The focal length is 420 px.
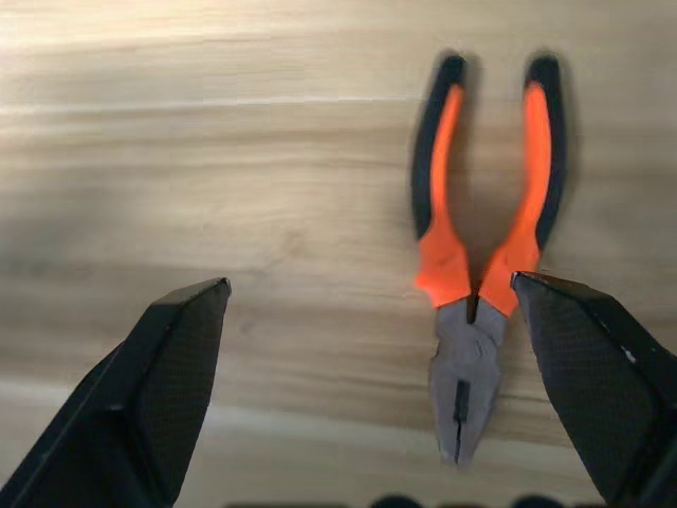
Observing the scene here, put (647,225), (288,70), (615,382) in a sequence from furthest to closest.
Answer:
(288,70) > (647,225) > (615,382)

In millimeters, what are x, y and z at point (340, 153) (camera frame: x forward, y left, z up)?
(177, -3, 43)

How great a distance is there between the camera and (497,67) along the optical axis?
0.166 m

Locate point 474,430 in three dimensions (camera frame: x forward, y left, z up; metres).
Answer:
(0.147, -0.050, -0.062)

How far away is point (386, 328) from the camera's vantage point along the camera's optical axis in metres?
0.168

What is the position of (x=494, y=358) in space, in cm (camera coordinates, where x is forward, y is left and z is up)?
(14.6, -5.6, -3.6)

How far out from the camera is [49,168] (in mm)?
203

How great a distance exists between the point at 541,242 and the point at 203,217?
0.137 meters

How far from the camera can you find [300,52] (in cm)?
18.6

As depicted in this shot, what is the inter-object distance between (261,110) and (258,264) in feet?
0.226

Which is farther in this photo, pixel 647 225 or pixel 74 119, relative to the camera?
pixel 74 119

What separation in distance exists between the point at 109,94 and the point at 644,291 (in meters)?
0.243

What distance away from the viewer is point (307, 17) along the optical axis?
0.187 m

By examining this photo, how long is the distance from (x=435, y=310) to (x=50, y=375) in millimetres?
176

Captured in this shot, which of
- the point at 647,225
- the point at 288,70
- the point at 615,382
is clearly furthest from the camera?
the point at 288,70

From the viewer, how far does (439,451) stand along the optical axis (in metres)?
0.160

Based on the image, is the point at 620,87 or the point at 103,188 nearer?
the point at 620,87

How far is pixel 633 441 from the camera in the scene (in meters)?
0.064

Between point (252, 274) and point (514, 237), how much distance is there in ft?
0.344

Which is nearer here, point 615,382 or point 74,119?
point 615,382

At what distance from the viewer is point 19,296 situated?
0.201m

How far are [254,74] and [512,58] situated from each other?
0.360 ft

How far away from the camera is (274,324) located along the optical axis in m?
0.176
